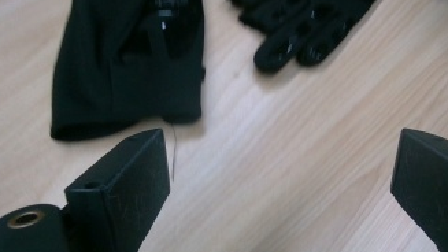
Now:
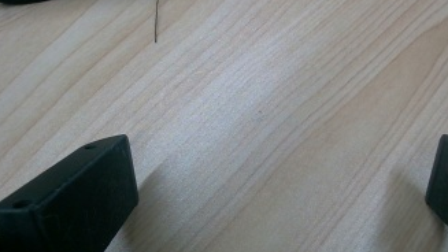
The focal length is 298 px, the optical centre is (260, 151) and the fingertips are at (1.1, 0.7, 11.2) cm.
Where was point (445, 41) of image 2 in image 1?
[368, 190]
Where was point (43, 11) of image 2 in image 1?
[94, 147]
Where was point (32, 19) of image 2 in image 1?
[87, 154]
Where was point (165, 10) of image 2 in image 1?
[179, 155]
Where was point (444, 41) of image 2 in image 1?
[367, 190]
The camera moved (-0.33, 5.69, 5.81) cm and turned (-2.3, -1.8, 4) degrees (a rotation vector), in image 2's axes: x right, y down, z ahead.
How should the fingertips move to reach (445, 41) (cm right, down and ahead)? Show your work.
Match in image 1: (368, 190)
Lens distortion: small
Corrected for the turn = (368, 190) rotated by (2.3, 1.8, -4) degrees = (380, 170)
Disparity in y = 170 - 41 = 129 px
Pixels from centre = 170 - 151 = 19 px
Depth = (focal length * move down - pixels from centre * move ahead) / disparity = (298 * 5.69 - 19 * 5.81) / 129 = (1695.62 - 110.39) / 129 = 1585.23 / 129 = 12.3 cm
Right of the camera ~ 7.8 cm
Down from the camera ~ -4.6 cm
Offset = (right, down, depth) - fingertips = (7.8, -4.6, 12.3) - (1.1, 0.7, 11.2) = (6.7, -5.3, 1.1) cm
Would the fingertips close on that exact spot? no
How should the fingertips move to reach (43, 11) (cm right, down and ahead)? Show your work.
Match in image 1: (94, 147)
Lens distortion: small
Corrected for the turn = (94, 147) rotated by (2.3, 1.8, -4) degrees = (106, 146)
Disparity in y = 146 - 11 = 135 px
Pixels from centre = 146 - 151 = -5 px
Depth = (focal length * move down - pixels from centre * move ahead) / disparity = (298 * 5.69 - (-5) * 5.81) / 135 = (1695.62 - (-29.05)) / 135 = 1724.67 / 135 = 12.8 cm
Right of the camera ~ -9.5 cm
Down from the camera ~ -6.1 cm
Offset = (right, down, depth) - fingertips = (-9.5, -6.1, 12.8) - (1.1, 0.7, 11.2) = (-10.6, -6.8, 1.6) cm
Would the fingertips close on that exact spot? no
